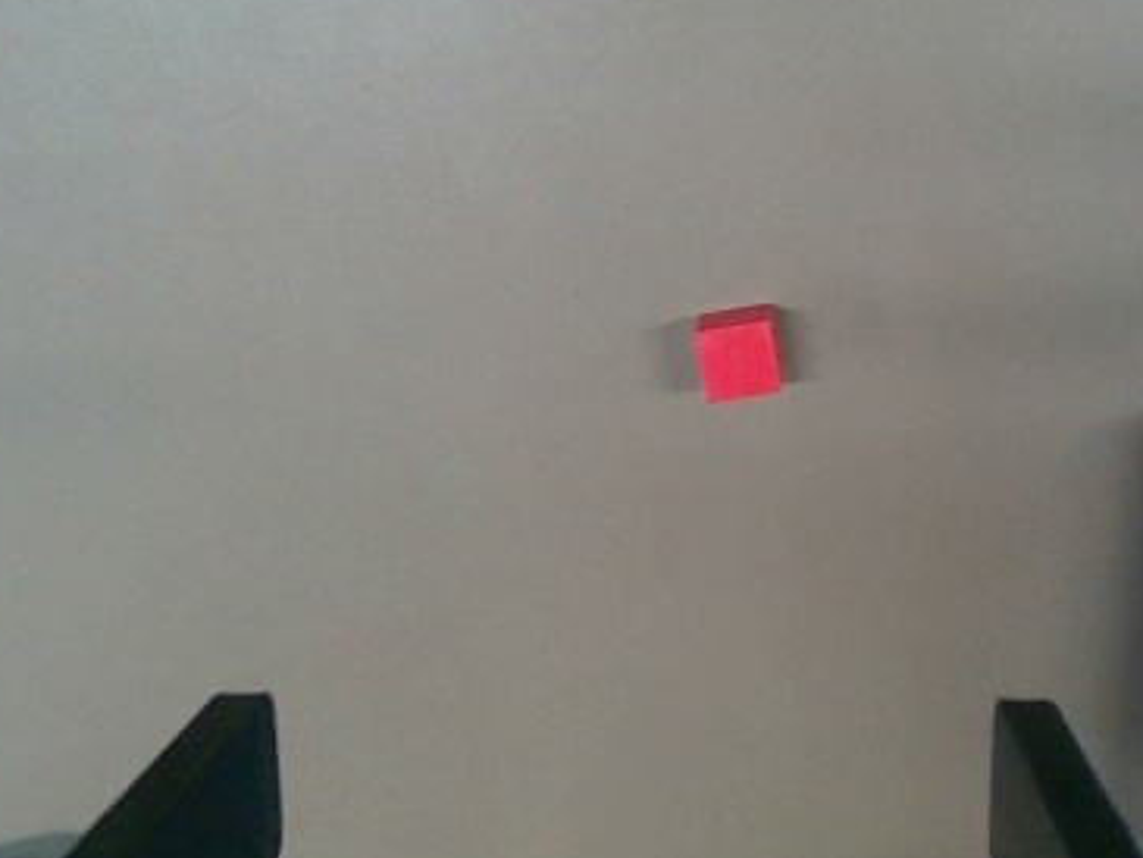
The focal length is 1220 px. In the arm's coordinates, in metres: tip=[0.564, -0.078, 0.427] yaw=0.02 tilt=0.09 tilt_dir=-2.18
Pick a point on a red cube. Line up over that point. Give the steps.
Red cube: pixel (737, 336)
Where the gripper would land: (742, 299)
Offset right in the picture: about -0.002 m
Offset up in the picture: about -0.015 m
Picture right, in the arm's axes = (cos(yaw), sin(yaw)) = (cos(0.02), sin(0.02)) = (1.000, 0.020)
Picture up, in the arm's axes = (-sin(yaw), cos(yaw)) = (-0.020, 1.000)
Move = offset right * picture right + offset up * picture up = -0.002 * (1.000, 0.020) + (-0.015) * (-0.020, 1.000) = (-0.002, -0.015) m
Goal = tip + move = (0.564, -0.078) + (-0.002, -0.015) = (0.562, -0.093) m
Length of the move = sqrt((-0.002)^2 + (-0.015)^2) = 0.015 m
Lined up before the move (within 0.02 m)? 0.015 < 0.02, so yes
